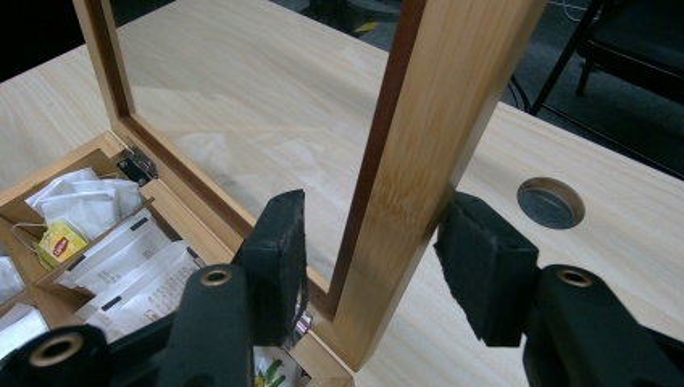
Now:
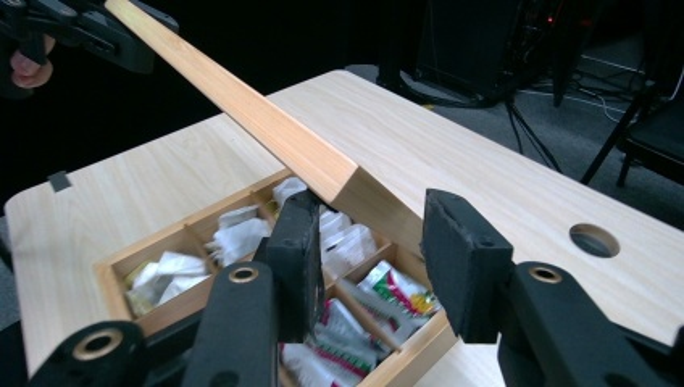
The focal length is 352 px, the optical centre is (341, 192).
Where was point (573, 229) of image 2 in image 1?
[522, 187]
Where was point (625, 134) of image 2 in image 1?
[586, 35]
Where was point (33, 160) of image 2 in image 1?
out of view
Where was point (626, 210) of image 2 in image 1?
[593, 149]
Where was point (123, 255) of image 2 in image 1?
out of view
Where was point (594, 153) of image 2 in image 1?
[553, 61]
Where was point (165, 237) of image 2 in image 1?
out of view
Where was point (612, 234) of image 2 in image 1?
[575, 190]
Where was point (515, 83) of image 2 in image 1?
out of view
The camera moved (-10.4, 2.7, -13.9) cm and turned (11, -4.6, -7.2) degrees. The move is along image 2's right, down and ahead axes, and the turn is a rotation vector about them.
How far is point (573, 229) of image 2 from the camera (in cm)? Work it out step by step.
Match in image 1: (522, 187)
Lens distortion: small
Corrected for the turn = (522, 187) rotated by (-11, 4.6, 7.2) degrees = (559, 283)
Disparity in y = 283 - 229 = 54 px
Pixels from centre = 283 - 192 = 91 px
Depth = (focal length · move down - pixels from centre · move ahead) / disparity = (352 · 2.7 - 91 · (-13.9)) / 54 = (950.4 - (-1264.9)) / 54 = 2215.3 / 54 = 41.0 cm
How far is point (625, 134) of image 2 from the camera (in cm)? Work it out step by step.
Match in image 1: (586, 35)
Lens distortion: small
Corrected for the turn = (586, 35) rotated by (-11, 4.6, 7.2) degrees = (629, 136)
Disparity in x = 629 - 625 = 4 px, too small to triangulate
Depth by eye ≈ 91.9 cm
